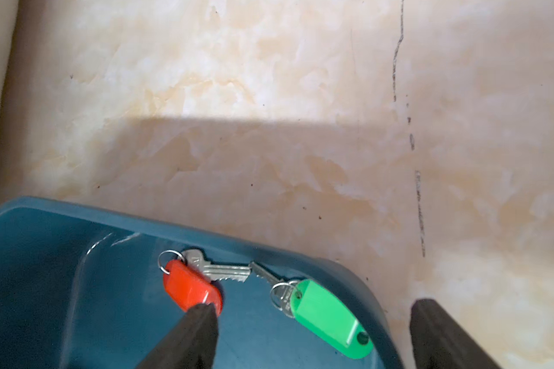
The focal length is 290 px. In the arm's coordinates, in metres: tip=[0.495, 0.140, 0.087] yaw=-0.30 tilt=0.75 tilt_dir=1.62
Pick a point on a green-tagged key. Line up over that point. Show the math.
Green-tagged key: pixel (303, 299)
Where the gripper would land: (350, 287)
Gap right in the image: about -0.026 m
Gap up in the image: about -0.006 m
Image right, in the arm's axes = (cos(yaw), sin(yaw)) = (cos(-0.30), sin(-0.30)) = (0.955, -0.296)
Image up, in the arm's axes = (-sin(yaw), cos(yaw)) = (0.296, 0.955)
Move = gap right * image right + gap up * image up = -0.026 * (0.955, -0.296) + (-0.006) * (0.296, 0.955) = (-0.027, 0.002) m
New position = tip + move = (0.495, 0.140) + (-0.027, 0.002) = (0.468, 0.142) m
Distance to move = sqrt((-0.027)^2 + 0.002^2) = 0.027 m
Already lined up (within 0.02 m)? 0.027 >= 0.02, so no
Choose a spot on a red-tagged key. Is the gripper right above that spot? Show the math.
Red-tagged key: pixel (187, 287)
Where the gripper would land: (350, 287)
Gap right in the image: about -0.102 m
Gap up in the image: about -0.004 m
Image right, in the arm's axes = (cos(yaw), sin(yaw)) = (cos(-0.30), sin(-0.30)) = (0.955, -0.296)
Image up, in the arm's axes = (-sin(yaw), cos(yaw)) = (0.296, 0.955)
Move = gap right * image right + gap up * image up = -0.102 * (0.955, -0.296) + (-0.004) * (0.296, 0.955) = (-0.099, 0.026) m
New position = tip + move = (0.495, 0.140) + (-0.099, 0.026) = (0.396, 0.166) m
Distance to move = sqrt((-0.099)^2 + 0.026^2) = 0.102 m
Lined up (within 0.02 m)? 0.102 >= 0.02, so no
